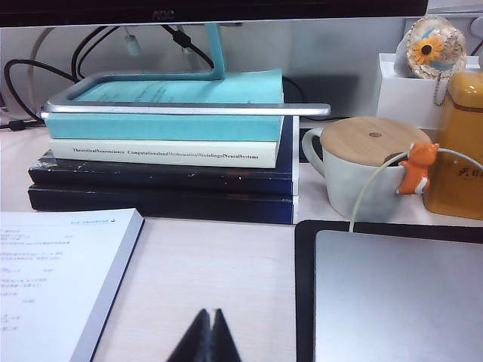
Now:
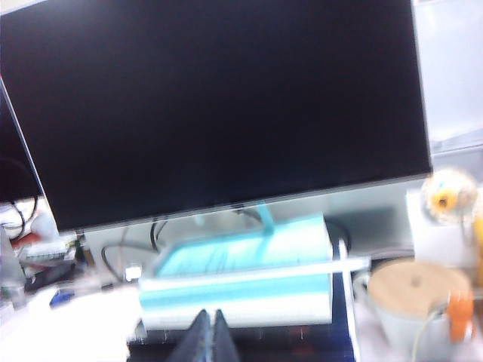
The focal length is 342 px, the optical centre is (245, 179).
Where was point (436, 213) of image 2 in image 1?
[415, 63]
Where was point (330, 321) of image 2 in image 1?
[273, 166]
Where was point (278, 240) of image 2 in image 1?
[228, 84]
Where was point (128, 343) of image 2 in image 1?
[31, 169]
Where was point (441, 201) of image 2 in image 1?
[424, 48]
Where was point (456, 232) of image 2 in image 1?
[429, 89]
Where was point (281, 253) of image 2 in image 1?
[229, 95]
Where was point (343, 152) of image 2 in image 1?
out of view
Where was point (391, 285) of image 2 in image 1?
[347, 134]
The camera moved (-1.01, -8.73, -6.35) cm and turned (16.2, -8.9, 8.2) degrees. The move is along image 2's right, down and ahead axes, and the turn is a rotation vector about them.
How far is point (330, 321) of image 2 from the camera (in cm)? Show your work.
In image 1: (273, 166)
Lens distortion: small
Without the rotation = (273, 166) rotated by (-16.2, 8.9, -8.2) degrees = (334, 257)
Shift in y = 257 - 321 = -64 px
Pixels from centre = 257 - 179 = 78 px
Depth = (focal length · move down - pixels from centre · move ahead) / shift = (342 · (-8.73) - 78 · (-6.35)) / (-64) = (-2985.66 - (-495.3)) / (-64) = -2490.36 / (-64) = 38.9 cm
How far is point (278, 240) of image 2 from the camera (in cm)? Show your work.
In image 1: (228, 84)
Lens distortion: small
Without the rotation = (228, 84) rotated by (-16.2, 8.9, -8.2) degrees = (275, 182)
Shift in y = 182 - 240 = -58 px
Pixels from centre = 182 - 179 = 3 px
Depth = (focal length · move down - pixels from centre · move ahead) / shift = (342 · (-8.73) - 3 · (-6.35)) / (-58) = (-2985.66 - (-19.05)) / (-58) = -2966.61 / (-58) = 51.1 cm
